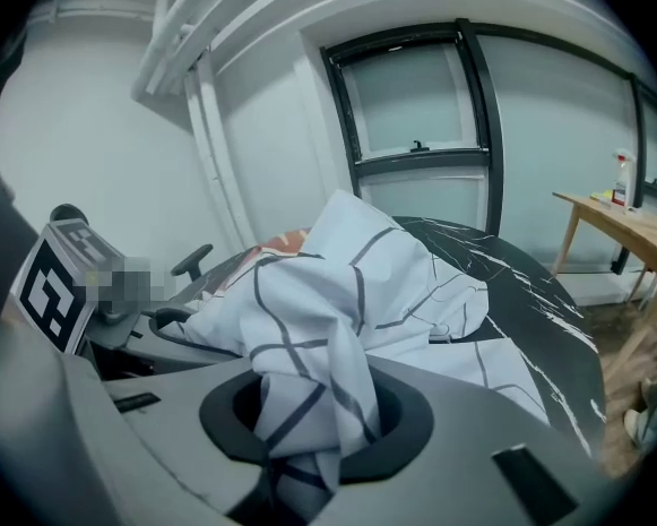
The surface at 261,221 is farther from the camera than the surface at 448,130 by 468 millimetres.
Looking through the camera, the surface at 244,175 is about 1063 millimetres away.
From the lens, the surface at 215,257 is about 1262 millimetres away.
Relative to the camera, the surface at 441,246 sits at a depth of 305 millimetres.
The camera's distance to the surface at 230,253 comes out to 1393 millimetres.
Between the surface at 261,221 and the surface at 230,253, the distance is 478 millimetres.
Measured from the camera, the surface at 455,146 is 781 millimetres away.
